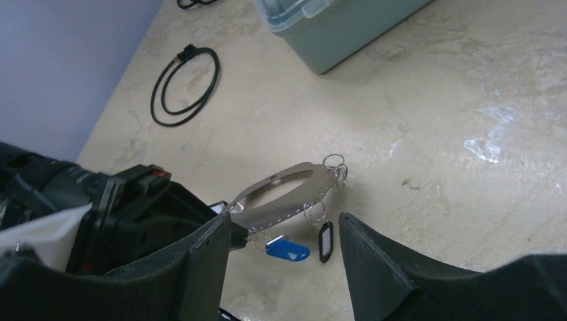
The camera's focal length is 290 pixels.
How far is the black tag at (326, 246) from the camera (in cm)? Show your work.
True size ≈ 4.1 cm
Edge pixels: (326, 222), (326, 261)
Apparent size = 261 - 222 = 39 px
Depth = focal length * true size / apparent size = 290 * 4.1 / 39 = 30.5 cm
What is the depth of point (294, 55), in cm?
44.0
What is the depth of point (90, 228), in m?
0.152
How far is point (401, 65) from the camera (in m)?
0.347
